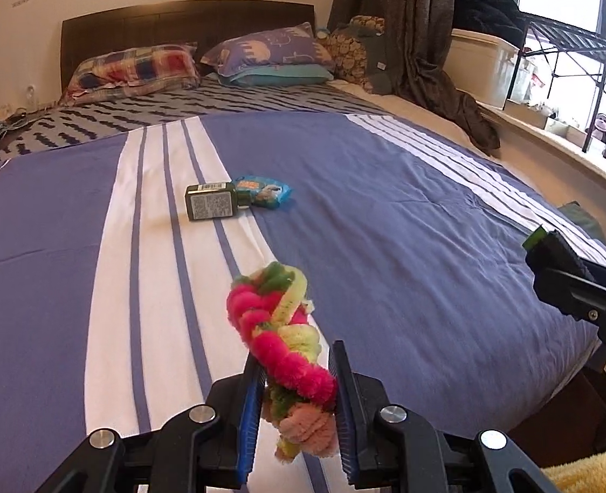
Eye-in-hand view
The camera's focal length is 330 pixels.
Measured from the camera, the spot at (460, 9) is 1086 mm away.
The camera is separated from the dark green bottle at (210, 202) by 394 mm.
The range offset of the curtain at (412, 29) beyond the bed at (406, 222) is 802 mm.
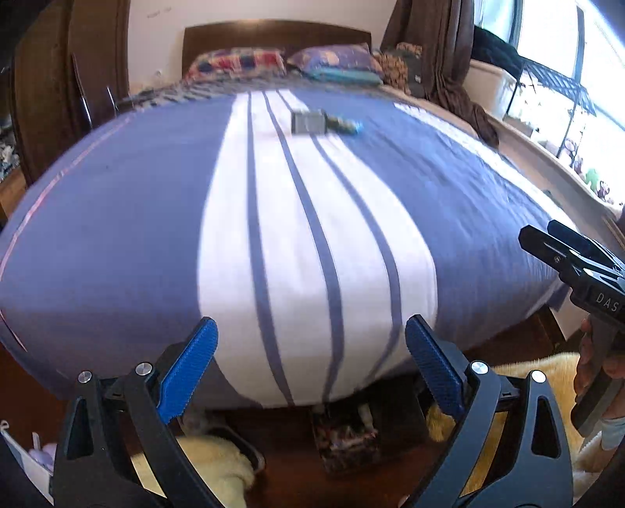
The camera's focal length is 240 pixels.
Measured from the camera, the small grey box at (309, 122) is 366 mm away.
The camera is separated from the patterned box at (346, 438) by 440 mm.
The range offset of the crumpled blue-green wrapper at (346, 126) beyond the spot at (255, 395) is 186 mm.
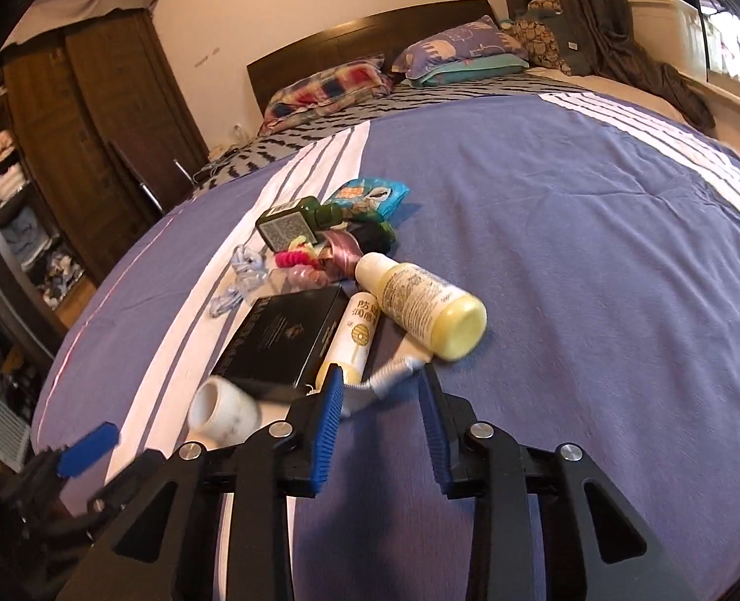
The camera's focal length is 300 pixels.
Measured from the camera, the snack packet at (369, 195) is 261 mm away.
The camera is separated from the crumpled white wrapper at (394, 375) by 124 mm.
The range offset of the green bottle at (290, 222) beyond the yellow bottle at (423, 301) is 121 mm.
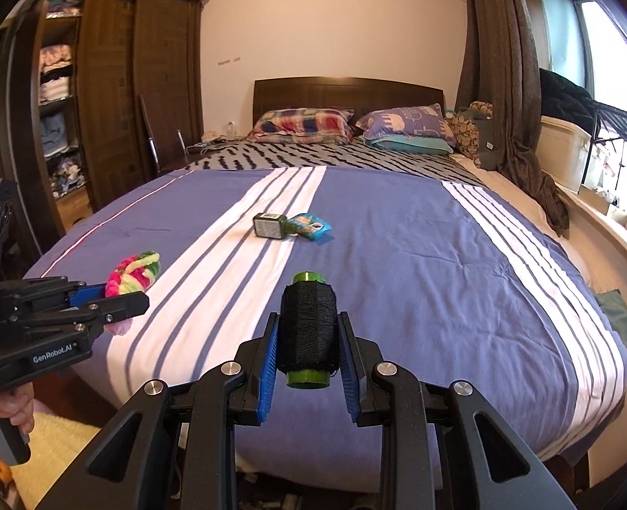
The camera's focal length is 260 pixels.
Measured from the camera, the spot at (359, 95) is 1606 mm away.
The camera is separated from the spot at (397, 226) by 528 mm.
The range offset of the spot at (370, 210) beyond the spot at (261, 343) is 497 mm.
